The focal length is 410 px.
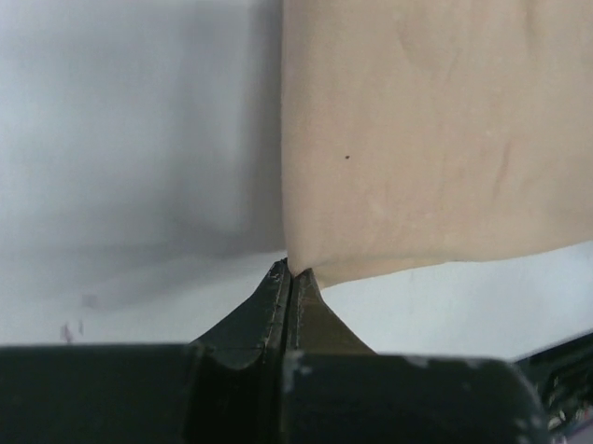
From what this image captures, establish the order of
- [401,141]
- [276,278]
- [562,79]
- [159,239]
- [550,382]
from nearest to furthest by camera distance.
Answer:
[276,278]
[159,239]
[401,141]
[562,79]
[550,382]

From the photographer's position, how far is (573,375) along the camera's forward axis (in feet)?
1.320

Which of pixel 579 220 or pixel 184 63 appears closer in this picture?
pixel 184 63

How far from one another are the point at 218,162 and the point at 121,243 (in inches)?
1.77

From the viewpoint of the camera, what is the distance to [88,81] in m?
0.121

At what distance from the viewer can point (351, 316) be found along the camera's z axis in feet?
0.709

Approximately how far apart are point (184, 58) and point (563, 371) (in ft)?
1.481

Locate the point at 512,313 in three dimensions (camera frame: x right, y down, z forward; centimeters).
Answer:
(16.4, 7.0, 30.0)

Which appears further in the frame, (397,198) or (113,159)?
(397,198)

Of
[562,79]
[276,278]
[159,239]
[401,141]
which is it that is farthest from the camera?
[562,79]

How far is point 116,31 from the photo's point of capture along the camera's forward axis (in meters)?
0.119

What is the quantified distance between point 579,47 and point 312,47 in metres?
0.153

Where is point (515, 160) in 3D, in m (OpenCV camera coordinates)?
(0.116, -0.032, 0.209)

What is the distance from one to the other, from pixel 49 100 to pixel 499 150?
19.3 centimetres

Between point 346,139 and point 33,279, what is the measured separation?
4.85 inches

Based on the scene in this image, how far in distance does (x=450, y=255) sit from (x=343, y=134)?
100mm

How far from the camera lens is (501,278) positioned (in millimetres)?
271

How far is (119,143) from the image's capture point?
0.431 ft

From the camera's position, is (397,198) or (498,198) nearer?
(397,198)

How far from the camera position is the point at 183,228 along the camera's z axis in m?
0.153

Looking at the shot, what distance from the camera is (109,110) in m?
0.126

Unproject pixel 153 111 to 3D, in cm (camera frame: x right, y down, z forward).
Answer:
(-4.6, -3.6, 13.2)

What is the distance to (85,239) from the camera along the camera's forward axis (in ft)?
0.456
